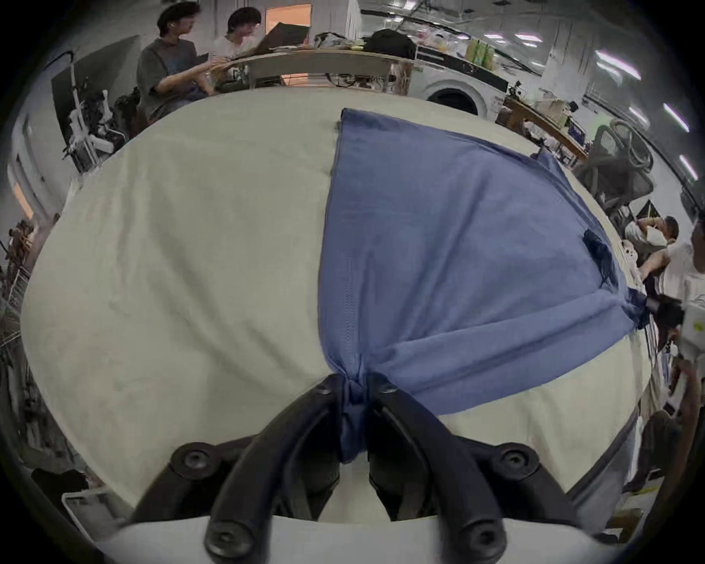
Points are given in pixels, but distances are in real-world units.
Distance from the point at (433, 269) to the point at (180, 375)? 207 mm
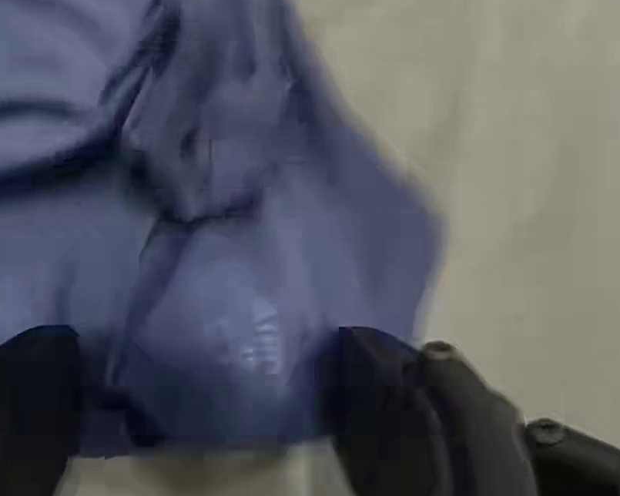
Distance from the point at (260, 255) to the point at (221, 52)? 75 mm
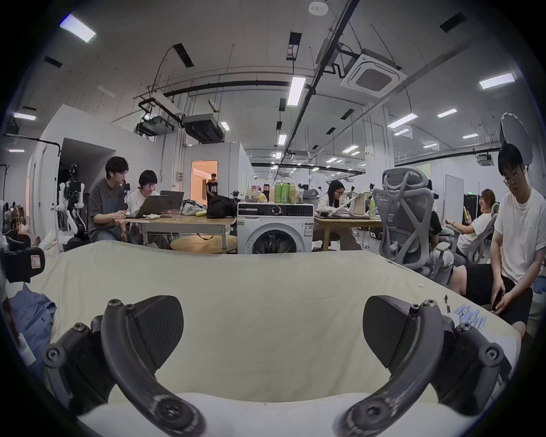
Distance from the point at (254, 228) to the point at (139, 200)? 1313 mm
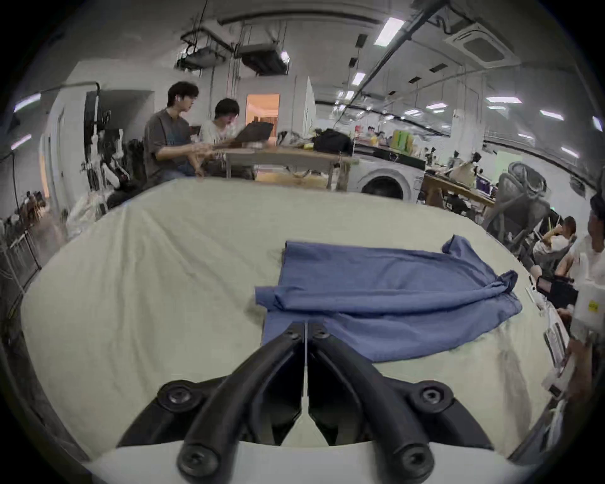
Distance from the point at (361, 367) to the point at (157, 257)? 398 mm
